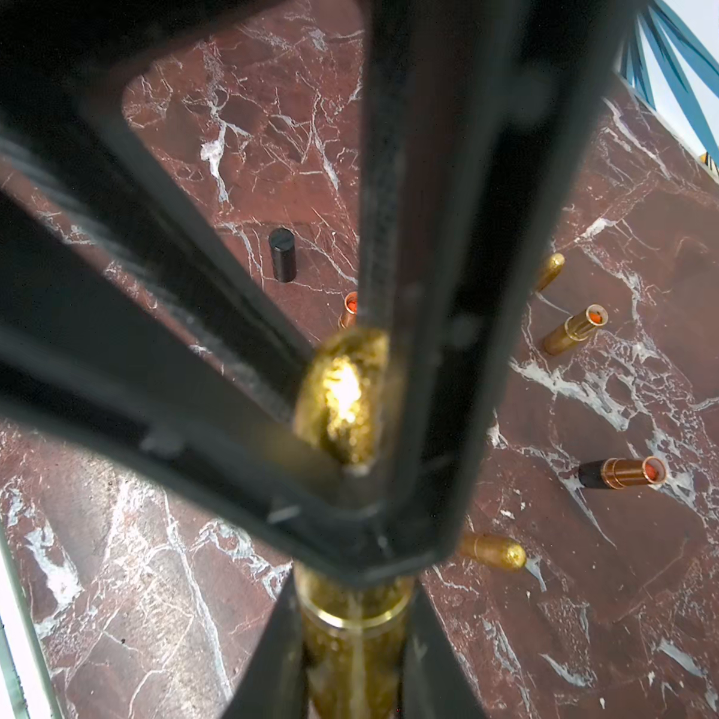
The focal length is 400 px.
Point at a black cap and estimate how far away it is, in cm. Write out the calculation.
Pixel: (284, 271)
Endpoints: (280, 227), (284, 282)
Apparent size = √((284 - 280)² + (282 - 227)²) = 55 px
Actual size ≈ 4.4 cm
Depth = focal length × actual size / apparent size = 400 × 4.4 / 55 = 32.0 cm
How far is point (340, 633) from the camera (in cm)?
6.5
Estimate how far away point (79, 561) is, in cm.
27.2
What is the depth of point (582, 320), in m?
0.305
